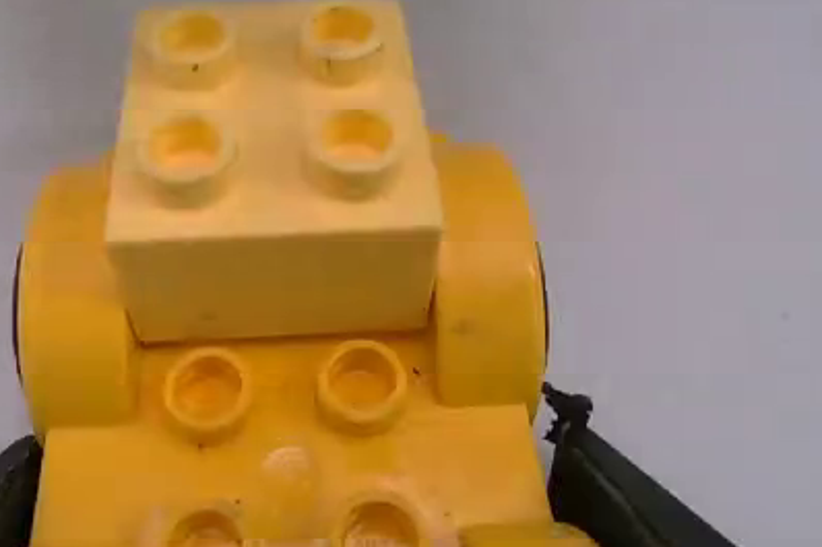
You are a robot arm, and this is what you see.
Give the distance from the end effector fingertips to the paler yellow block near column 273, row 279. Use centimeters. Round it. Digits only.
3

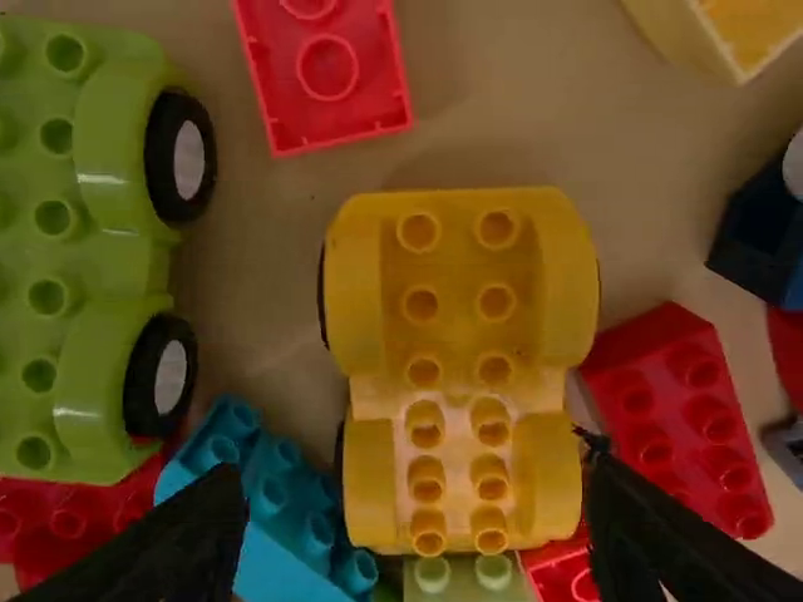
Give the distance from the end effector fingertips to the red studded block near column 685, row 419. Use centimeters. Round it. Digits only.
7

